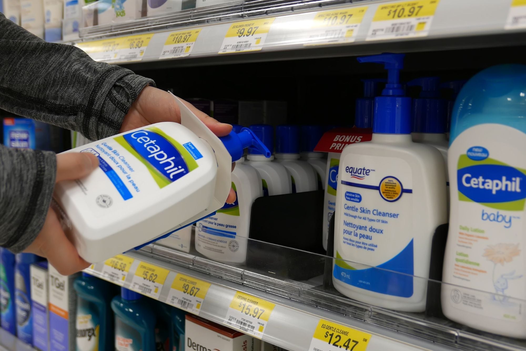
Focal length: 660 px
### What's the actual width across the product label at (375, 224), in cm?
That'd be about 6.0 cm.

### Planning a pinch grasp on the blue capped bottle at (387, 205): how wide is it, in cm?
Around 8.4 cm across.

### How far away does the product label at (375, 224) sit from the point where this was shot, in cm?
I'd say 52.3 cm.

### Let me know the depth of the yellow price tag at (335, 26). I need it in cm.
51.4 cm from the camera.

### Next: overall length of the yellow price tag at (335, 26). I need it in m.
I make the yellow price tag at (335, 26) about 0.053 m.

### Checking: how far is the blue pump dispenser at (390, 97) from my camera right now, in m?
That's 0.523 m.

